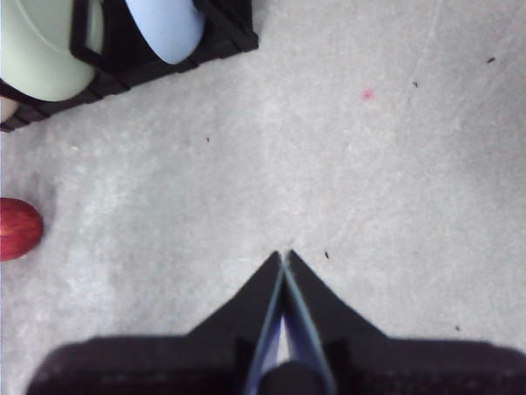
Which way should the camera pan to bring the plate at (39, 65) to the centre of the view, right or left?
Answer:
Left.
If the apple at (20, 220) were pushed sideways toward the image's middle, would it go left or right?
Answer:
Right.
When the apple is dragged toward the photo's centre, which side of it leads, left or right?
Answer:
Right.
